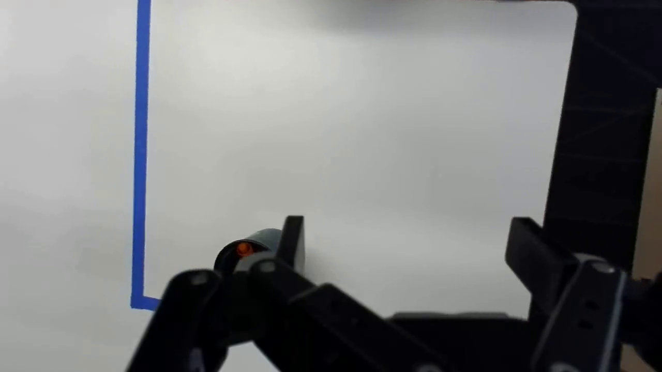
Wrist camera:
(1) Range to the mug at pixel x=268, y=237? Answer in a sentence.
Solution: I'd estimate 52.7 cm.
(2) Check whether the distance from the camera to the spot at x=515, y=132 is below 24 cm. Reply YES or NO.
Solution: NO
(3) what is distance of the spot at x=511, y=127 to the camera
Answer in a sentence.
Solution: It's about 49.4 cm away.
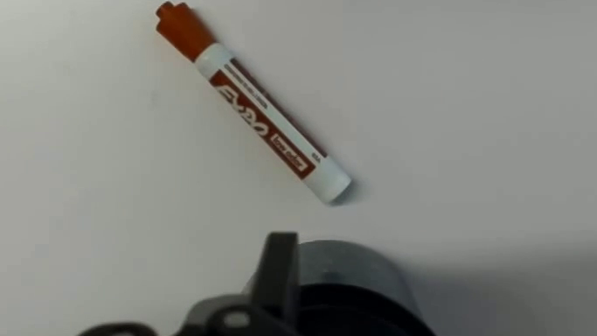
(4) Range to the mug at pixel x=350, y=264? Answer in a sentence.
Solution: I'd estimate 27.4 cm.
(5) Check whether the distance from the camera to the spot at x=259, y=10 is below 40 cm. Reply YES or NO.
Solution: YES
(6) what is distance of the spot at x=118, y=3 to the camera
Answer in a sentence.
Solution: It's about 31.3 cm away.
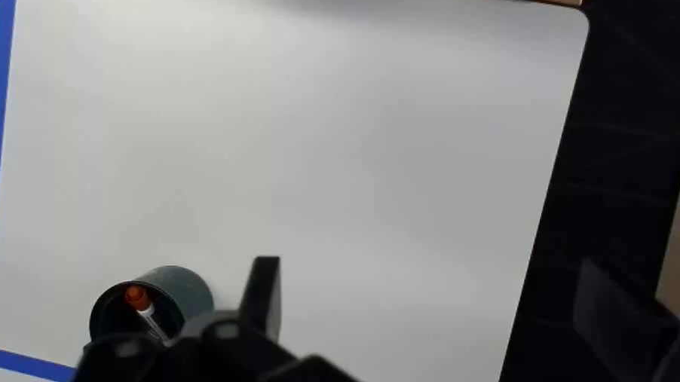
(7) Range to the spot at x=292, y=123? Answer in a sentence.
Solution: I'd estimate 59.1 cm.
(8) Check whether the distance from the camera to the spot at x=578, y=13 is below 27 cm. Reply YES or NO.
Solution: NO
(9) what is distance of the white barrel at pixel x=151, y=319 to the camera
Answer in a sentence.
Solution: It's about 54.7 cm away.
